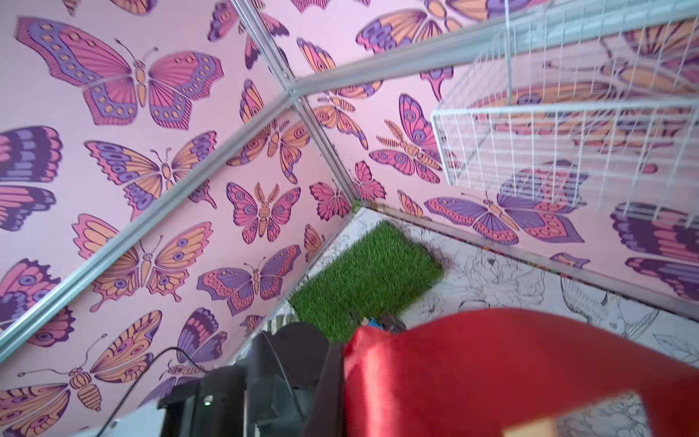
> Do you think pixel <544, 26> or the grass mat at <363, 280> is closer to the camera?
A) pixel <544, 26> B) the grass mat at <363, 280>
A
> How much distance separates the camera from pixel <364, 44>?
A) 0.123 meters B) 0.233 meters C) 0.442 meters D) 0.065 meters
C
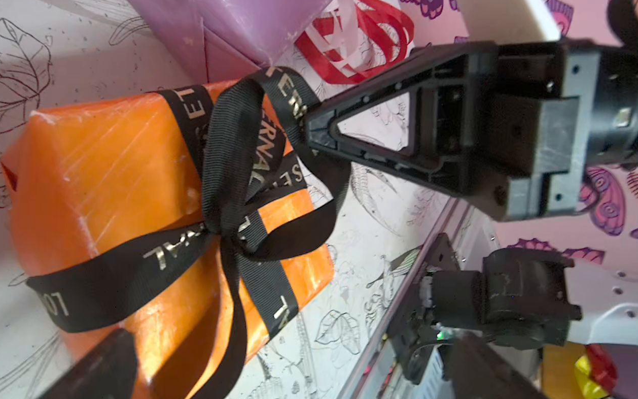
> Do you think pixel <95, 364> or the black lettered ribbon bow at <246, 186> is closer to the camera?
A) the black lettered ribbon bow at <246, 186> B) pixel <95, 364>
B
> How much distance separates the camera from pixel <386, 216>?
A) 0.211 meters B) 0.432 meters C) 0.103 meters D) 0.050 meters
B
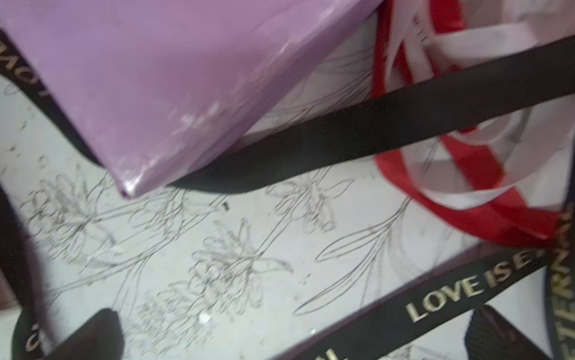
> Do you think pixel <401, 153> or pixel <495, 67> is closer to the camera?
A) pixel <401, 153> B) pixel <495, 67>
B
> How much distance separates the camera from pixel <196, 329>?
A) 0.116 meters B) 0.207 meters
B
